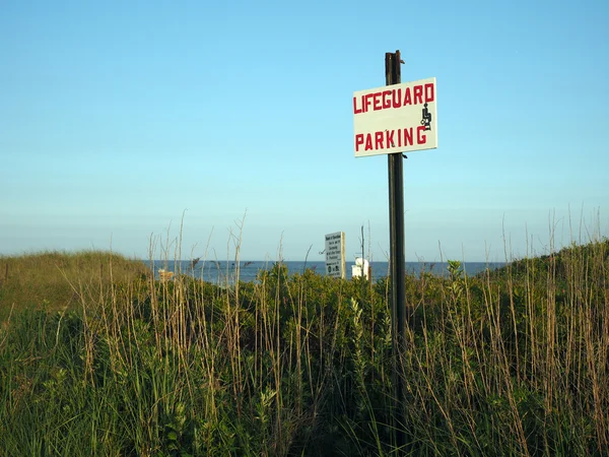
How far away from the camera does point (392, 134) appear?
13.0 ft

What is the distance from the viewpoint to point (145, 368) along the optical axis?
446 centimetres

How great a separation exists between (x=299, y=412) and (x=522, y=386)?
4.58 ft

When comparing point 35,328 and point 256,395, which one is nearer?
point 256,395

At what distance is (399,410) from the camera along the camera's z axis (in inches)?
153

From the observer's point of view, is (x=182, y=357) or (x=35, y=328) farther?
(x=35, y=328)

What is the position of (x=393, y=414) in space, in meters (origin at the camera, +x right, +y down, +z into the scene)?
(0.56, 1.18, 3.93)

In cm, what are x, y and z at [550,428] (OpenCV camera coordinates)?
(132, 107, 334)

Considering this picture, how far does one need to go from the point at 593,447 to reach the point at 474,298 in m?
2.32

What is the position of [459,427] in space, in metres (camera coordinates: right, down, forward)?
(0.87, 1.11, 3.48)

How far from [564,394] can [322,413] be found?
1691 millimetres

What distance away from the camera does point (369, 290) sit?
5.41 m

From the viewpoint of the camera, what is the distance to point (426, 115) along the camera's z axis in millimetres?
3826

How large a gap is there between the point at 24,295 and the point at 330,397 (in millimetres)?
7507

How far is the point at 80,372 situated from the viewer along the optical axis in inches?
191

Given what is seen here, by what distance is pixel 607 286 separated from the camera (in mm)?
5277

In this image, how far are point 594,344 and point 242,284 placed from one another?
3.73m

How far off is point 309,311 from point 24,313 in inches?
129

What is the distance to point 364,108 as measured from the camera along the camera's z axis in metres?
4.07

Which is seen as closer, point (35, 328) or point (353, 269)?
point (35, 328)

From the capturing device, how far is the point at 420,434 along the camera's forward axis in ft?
12.2

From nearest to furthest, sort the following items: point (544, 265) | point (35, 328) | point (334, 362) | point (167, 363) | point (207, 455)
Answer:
1. point (207, 455)
2. point (167, 363)
3. point (334, 362)
4. point (35, 328)
5. point (544, 265)

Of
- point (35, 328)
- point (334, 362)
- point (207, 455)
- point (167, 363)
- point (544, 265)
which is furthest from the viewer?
point (544, 265)
